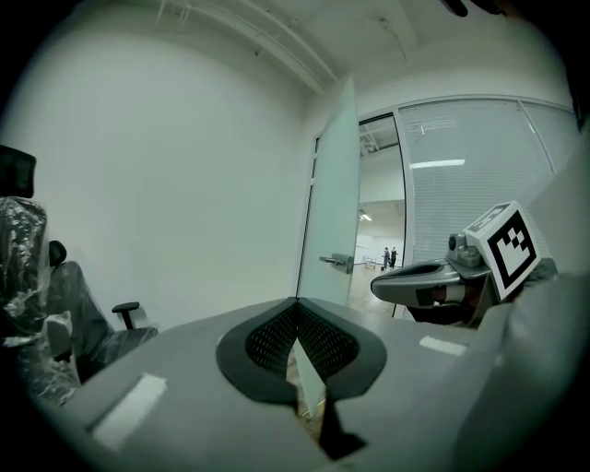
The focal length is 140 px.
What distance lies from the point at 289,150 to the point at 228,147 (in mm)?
701

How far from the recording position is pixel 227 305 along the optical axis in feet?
3.32

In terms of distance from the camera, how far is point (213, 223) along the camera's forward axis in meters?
0.94

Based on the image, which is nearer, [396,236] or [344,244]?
[344,244]

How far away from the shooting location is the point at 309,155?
142.8 centimetres

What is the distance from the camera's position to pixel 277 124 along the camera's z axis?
1.30 m

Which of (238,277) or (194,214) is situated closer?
(194,214)

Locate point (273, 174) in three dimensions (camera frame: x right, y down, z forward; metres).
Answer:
(-0.221, -0.579, 1.303)

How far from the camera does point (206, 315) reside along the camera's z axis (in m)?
0.88

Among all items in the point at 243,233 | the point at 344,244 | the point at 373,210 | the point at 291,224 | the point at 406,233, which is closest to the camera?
the point at 344,244

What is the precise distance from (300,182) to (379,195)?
0.85 meters

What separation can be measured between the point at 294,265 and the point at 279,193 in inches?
29.44

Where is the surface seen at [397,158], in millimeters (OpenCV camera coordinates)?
(743, -548, 806)

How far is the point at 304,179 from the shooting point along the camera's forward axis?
1.42 meters

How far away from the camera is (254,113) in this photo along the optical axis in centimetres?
109.1

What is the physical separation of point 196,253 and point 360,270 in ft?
3.85

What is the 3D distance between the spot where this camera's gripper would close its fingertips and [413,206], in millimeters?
971

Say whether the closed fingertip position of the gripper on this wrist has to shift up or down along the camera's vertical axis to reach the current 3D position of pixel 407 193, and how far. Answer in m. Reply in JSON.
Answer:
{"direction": "up", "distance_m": 0.314}

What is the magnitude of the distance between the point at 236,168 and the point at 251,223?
484 mm

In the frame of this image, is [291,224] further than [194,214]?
Yes

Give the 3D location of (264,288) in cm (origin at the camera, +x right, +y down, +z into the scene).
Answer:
(-30.5, 53.2, 127.0)

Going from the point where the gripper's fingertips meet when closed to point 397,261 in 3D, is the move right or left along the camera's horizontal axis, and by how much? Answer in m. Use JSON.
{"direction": "right", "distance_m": 0.636}

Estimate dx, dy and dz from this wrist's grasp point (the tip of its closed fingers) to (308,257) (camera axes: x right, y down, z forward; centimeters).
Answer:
(10.7, 17.0, 113.5)

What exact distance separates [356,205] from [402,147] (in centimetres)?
76.7

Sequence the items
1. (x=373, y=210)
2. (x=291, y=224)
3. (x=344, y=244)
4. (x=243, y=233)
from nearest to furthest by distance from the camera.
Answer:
(x=344, y=244), (x=373, y=210), (x=243, y=233), (x=291, y=224)

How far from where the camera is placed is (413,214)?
0.71 m

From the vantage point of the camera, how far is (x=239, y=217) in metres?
1.08
